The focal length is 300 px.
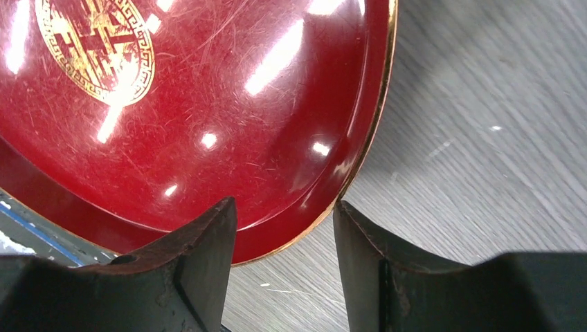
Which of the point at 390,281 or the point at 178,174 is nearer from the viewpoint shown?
the point at 390,281

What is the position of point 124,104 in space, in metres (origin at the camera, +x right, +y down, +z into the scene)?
(-0.097, -0.038, 0.174)

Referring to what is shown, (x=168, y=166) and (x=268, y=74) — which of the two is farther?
(x=168, y=166)

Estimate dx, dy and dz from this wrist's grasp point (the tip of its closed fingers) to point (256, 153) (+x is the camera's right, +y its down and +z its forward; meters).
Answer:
(-0.016, -0.027, 0.017)

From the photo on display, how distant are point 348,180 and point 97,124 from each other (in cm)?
15.9

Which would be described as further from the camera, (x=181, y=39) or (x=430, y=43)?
(x=181, y=39)

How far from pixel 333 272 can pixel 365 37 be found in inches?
6.20

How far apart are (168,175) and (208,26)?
9.8cm

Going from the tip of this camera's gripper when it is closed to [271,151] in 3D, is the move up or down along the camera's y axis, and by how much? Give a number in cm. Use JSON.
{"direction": "up", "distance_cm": 2.8}

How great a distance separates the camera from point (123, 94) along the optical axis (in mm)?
170

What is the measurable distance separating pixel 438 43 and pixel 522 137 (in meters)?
0.058

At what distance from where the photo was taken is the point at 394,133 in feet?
0.482

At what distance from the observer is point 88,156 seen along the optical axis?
202mm

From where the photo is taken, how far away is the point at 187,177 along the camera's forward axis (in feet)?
0.623

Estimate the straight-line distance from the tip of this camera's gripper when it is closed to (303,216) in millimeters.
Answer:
18

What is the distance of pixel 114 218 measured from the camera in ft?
0.746

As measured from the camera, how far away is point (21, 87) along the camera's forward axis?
185mm

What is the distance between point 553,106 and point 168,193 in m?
0.211

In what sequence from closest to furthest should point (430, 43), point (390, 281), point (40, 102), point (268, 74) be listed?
point (390, 281) → point (430, 43) → point (268, 74) → point (40, 102)

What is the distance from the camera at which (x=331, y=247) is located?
202mm

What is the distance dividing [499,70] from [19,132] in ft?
0.934

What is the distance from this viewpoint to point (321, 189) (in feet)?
0.515

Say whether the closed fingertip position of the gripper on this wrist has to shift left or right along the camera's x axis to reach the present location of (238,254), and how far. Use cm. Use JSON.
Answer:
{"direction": "left", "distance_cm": 2.9}

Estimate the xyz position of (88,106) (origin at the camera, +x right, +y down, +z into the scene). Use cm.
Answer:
(-12.3, -3.9, 18.1)

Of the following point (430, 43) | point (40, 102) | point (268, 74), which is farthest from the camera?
point (40, 102)

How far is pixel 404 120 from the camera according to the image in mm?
142

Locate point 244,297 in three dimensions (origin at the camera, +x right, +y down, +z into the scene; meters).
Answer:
(-0.040, 0.113, 0.264)
